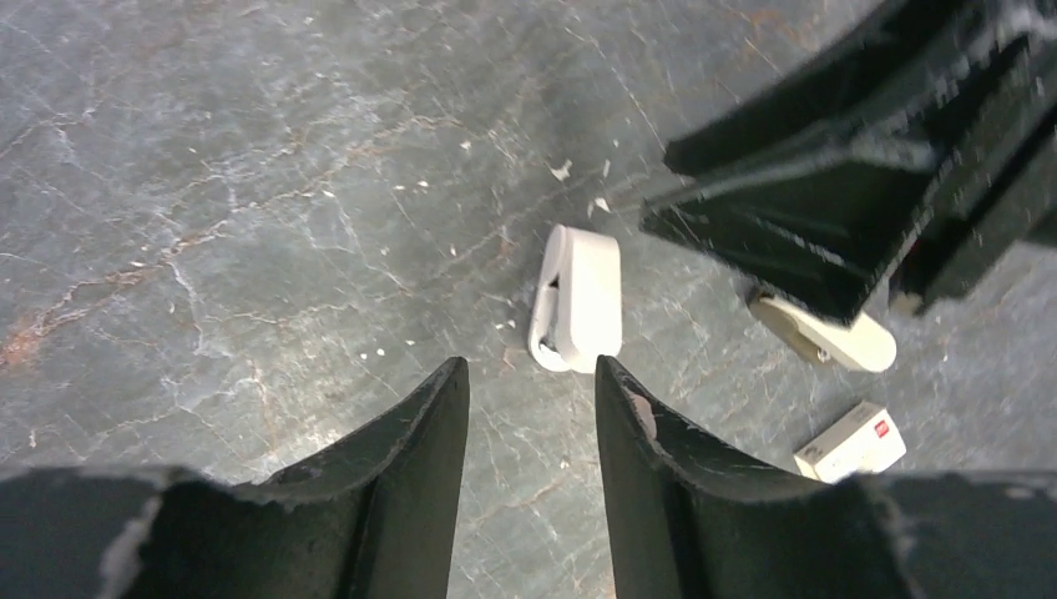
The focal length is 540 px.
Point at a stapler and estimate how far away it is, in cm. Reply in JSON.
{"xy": [578, 301], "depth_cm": 22.2}
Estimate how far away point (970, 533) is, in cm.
3.1
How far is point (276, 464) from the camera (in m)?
0.23
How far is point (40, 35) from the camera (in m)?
0.20
